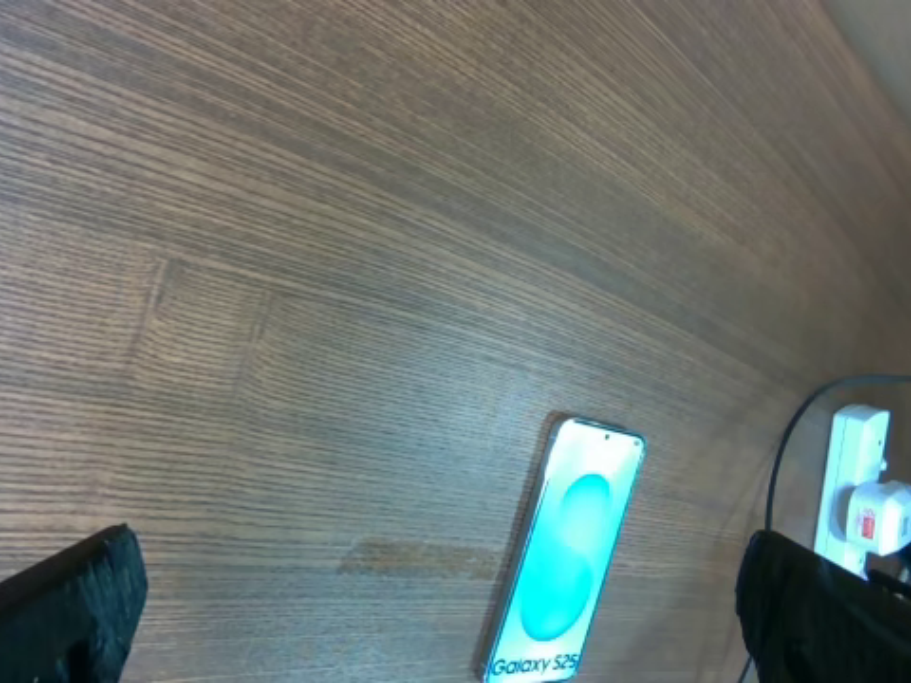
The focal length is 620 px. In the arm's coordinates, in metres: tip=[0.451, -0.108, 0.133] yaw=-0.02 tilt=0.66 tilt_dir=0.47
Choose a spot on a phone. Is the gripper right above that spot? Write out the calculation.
Phone: at (594, 452)
Where the gripper would land: (209, 382)
Offset right in the picture ≈ 0.188 m
Offset up in the picture ≈ -0.059 m
Picture right, in the arm's axes = (cos(yaw), sin(yaw)) = (cos(-0.02), sin(-0.02)) = (1.000, -0.020)
Picture up, in the arm's axes = (-sin(yaw), cos(yaw)) = (0.020, 1.000)
Move = offset right × picture right + offset up × picture up = 0.188 × (1.000, -0.020) + (-0.059) × (0.020, 1.000) = (0.187, -0.063) m
New position = tip + move = (0.451, -0.108) + (0.187, -0.063) = (0.638, -0.171) m
Length of the move = √(0.187² + (-0.063)²) = 0.197 m
Lined up (within 0.02 m)? 0.197 ≥ 0.02, so no
